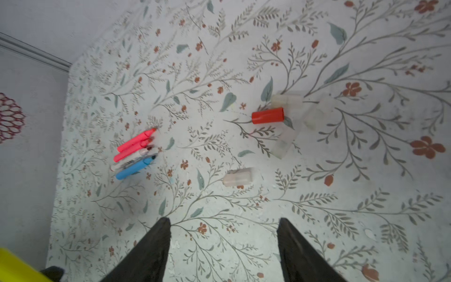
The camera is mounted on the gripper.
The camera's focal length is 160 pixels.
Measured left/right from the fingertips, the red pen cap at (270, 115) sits 2.3 inches to the right.
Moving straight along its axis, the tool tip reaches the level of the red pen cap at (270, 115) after 4.8 inches.
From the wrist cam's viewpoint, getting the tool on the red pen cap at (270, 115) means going up.
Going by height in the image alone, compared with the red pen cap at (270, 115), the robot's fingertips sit lower.
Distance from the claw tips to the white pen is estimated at 11.5 inches.
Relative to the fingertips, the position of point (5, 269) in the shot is lower.
